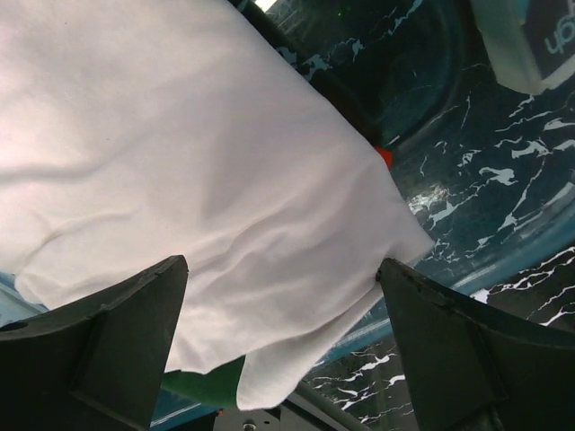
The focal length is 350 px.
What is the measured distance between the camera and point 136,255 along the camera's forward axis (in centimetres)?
17.4

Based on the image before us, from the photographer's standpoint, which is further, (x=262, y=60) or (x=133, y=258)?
(x=133, y=258)

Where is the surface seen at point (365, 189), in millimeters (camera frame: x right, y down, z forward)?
(31, -12, 143)

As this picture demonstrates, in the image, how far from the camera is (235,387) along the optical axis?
0.182m

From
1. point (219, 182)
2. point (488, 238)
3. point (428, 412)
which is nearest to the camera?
point (428, 412)

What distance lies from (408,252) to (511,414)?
0.083 m

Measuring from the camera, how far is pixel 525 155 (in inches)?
7.65

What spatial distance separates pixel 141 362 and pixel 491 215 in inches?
8.30

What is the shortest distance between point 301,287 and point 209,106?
0.284ft

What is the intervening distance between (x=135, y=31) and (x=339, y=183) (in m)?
0.102

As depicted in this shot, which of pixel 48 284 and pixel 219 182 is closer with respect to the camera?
pixel 219 182

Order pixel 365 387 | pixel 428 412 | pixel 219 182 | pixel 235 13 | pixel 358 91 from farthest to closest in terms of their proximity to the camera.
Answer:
pixel 365 387, pixel 358 91, pixel 219 182, pixel 235 13, pixel 428 412

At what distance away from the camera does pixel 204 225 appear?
0.536ft

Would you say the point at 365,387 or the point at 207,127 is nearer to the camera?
the point at 207,127

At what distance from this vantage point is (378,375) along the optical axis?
1.053ft

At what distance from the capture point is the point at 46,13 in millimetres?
136

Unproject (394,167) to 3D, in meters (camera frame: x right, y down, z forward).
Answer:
(0.061, -0.030, 0.202)

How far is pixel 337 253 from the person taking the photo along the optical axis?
145 millimetres

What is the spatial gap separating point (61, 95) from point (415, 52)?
161 millimetres

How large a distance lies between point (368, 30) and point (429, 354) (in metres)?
0.143

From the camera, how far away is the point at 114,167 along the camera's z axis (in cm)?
15.6

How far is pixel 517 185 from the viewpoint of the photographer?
0.673 feet

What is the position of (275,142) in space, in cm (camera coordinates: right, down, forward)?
(-0.6, -3.3, 15.3)
